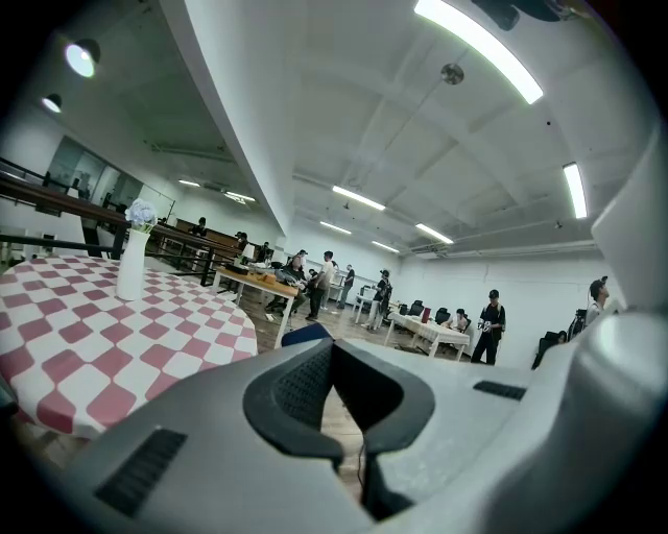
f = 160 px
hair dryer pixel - Hair dryer not visible
the chair at 308,335 depth value - 71cm
depth to the point at 461,316 - 336cm
